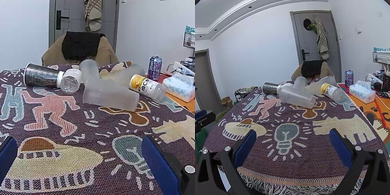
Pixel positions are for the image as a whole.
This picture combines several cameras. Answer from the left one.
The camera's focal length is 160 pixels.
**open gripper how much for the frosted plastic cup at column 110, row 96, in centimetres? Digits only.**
7.7

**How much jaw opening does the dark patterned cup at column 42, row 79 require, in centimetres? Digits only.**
7.2

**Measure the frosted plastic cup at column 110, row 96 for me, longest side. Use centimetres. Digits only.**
15.5

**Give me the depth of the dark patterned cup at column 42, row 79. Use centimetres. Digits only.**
53.6

